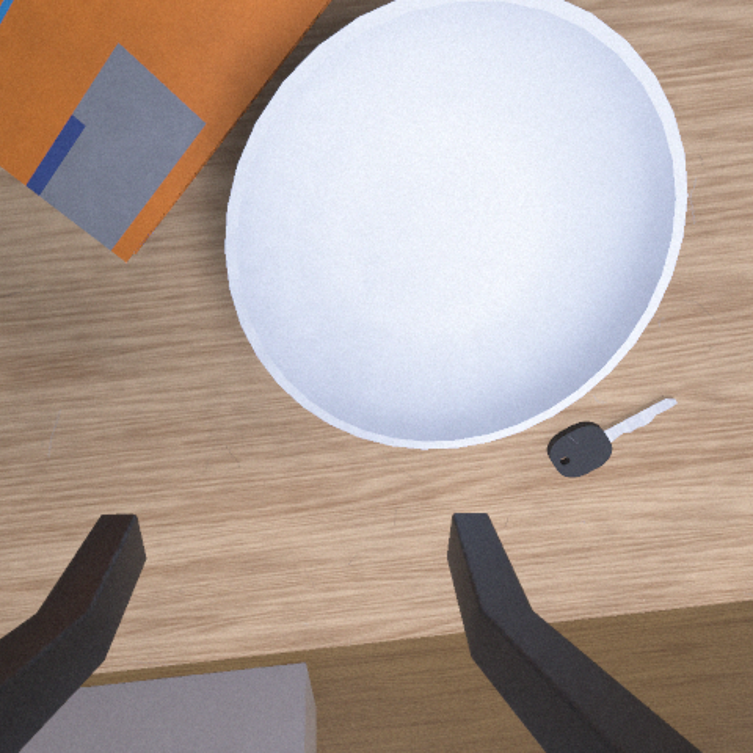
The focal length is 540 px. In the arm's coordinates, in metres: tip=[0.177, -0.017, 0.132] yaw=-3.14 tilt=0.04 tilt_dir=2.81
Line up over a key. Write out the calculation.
Key: at (596, 441)
Going straight down, the gripper lands at: (302, 396)
Offset right in the image ≈ 0.115 m
Offset up in the image ≈ -0.020 m
Image right, in the arm's axes = (cos(yaw), sin(yaw)) = (cos(-3.14), sin(-3.14)) = (-1.000, -0.002)
Image up, in the arm's axes = (-sin(yaw), cos(yaw)) = (0.002, -1.000)
Move = offset right * image right + offset up * image up = 0.115 * (-1.000, -0.002) + (-0.020) * (0.002, -1.000) = (-0.115, 0.020) m
Target = tip + move = (0.177, -0.017) + (-0.115, 0.020) = (0.062, 0.003) m
Length of the move = sqrt((-0.115)^2 + 0.020^2) = 0.117 m
Lined up before moving (within 0.02 m)? 0.117 >= 0.02, so no
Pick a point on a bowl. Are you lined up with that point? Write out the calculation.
Bowl: at (455, 218)
Going straight down, the gripper lands at: (302, 396)
Offset right in the image ≈ 0.049 m
Offset up in the image ≈ 0.066 m
Image right, in the arm's axes = (cos(yaw), sin(yaw)) = (cos(-3.14), sin(-3.14)) = (-1.000, -0.002)
Image up, in the arm's axes = (-sin(yaw), cos(yaw)) = (0.002, -1.000)
Move = offset right * image right + offset up * image up = 0.049 * (-1.000, -0.002) + 0.066 * (0.002, -1.000) = (-0.049, -0.066) m
Target = tip + move = (0.177, -0.017) + (-0.049, -0.066) = (0.128, -0.083) m
Length of the move = sqrt((-0.049)^2 + (-0.066)^2) = 0.082 m
Lined up (within 0.02 m)? 0.082 >= 0.02, so no
